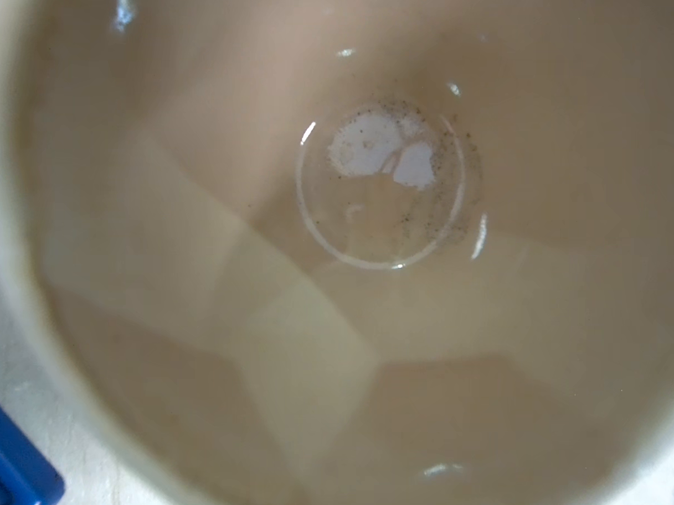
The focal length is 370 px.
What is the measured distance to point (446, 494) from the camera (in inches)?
1.90

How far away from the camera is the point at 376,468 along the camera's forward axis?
0.055 m

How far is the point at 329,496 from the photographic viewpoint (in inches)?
1.97

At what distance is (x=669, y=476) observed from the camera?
141mm

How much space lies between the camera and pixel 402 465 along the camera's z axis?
0.055m
